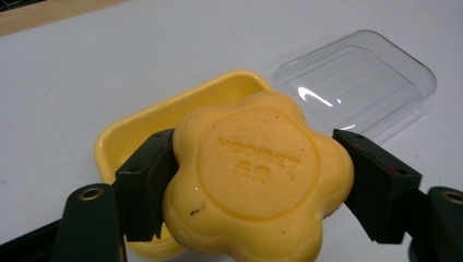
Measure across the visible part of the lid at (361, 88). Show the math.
Physical span ≈ 10.5 cm
Edge pixels: (322, 47), (394, 123)
Apparent span = √((394 − 322)² + (123 − 47)²) = 105 px
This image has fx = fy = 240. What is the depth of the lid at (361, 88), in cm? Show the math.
Distance = focal length × physical span / apparent span = 240 × 10.5 / 105 = 24.0 cm
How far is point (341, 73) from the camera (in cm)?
23.5
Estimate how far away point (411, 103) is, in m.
0.22
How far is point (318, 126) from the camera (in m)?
0.20
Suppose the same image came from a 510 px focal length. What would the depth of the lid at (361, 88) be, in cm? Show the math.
Distance = focal length × physical span / apparent span = 510 × 10.5 / 105 = 51.0 cm
